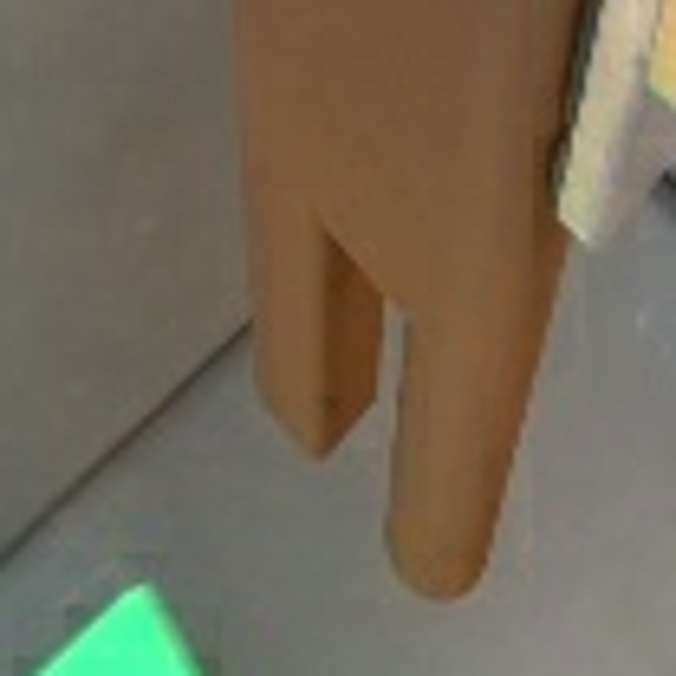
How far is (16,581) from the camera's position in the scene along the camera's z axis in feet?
1.29

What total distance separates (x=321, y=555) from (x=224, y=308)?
8.6 centimetres

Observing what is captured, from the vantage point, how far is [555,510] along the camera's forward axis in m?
0.41

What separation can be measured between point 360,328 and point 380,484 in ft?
0.62

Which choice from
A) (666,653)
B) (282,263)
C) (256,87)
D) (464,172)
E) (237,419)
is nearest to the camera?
(464,172)

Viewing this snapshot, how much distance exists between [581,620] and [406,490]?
0.20 meters

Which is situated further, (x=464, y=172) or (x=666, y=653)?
(x=666, y=653)

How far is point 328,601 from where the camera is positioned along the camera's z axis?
393mm

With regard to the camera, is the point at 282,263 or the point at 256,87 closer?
the point at 256,87

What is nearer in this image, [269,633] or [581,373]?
[269,633]

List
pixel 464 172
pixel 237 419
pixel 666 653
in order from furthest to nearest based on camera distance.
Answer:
pixel 237 419
pixel 666 653
pixel 464 172

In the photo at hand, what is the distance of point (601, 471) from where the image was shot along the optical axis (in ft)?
1.36

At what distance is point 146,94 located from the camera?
1.303 ft

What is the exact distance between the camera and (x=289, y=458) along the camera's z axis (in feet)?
1.36

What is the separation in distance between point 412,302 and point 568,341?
0.28 meters

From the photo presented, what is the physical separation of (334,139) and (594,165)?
52 millimetres

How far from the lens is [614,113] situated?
11.8 cm

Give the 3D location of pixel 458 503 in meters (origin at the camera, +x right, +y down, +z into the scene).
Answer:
(0.024, 0.024, 0.205)

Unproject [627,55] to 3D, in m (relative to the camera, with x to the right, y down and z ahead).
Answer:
(0.032, -0.024, 0.110)

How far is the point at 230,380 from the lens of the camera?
42.9 cm

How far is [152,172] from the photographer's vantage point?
0.40m

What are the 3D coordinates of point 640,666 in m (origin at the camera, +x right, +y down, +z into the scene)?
(0.112, 0.090, 0.385)
